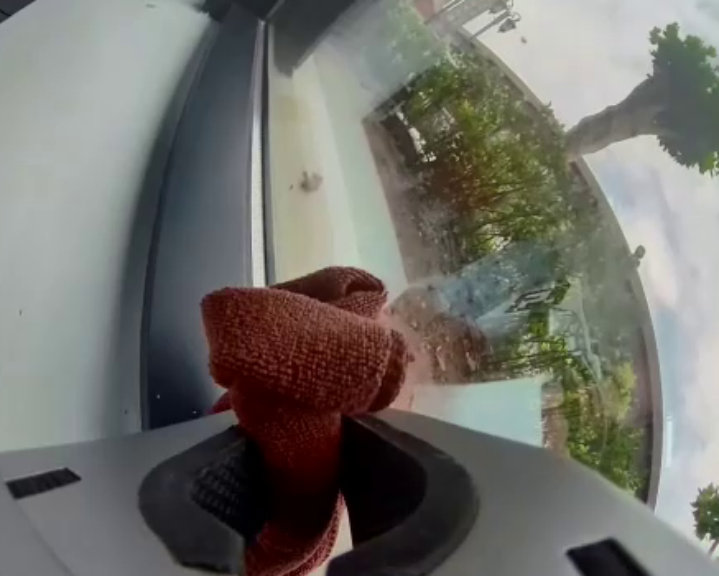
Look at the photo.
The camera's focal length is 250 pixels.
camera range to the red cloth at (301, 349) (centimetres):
7
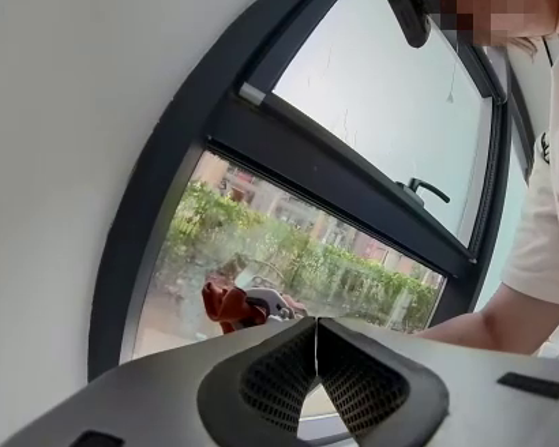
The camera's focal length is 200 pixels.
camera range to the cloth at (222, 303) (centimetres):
29
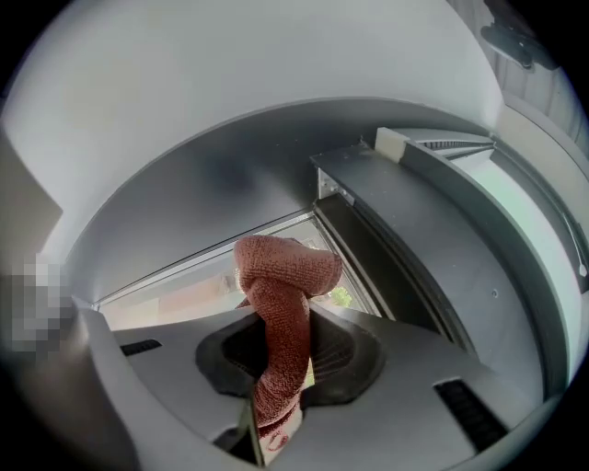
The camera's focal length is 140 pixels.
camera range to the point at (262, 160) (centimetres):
11
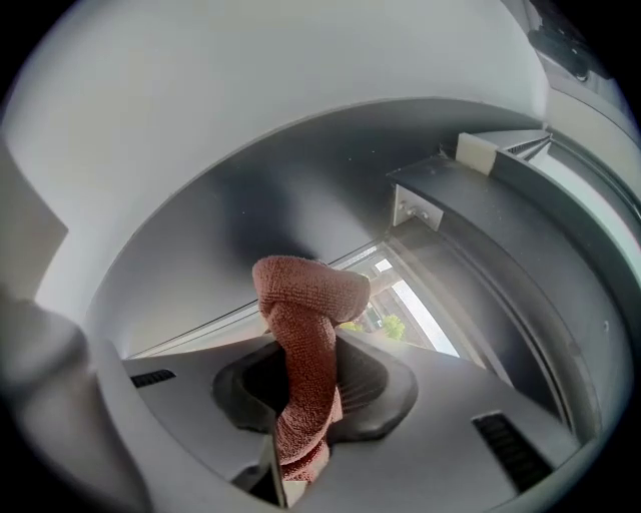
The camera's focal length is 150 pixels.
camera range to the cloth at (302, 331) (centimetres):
7
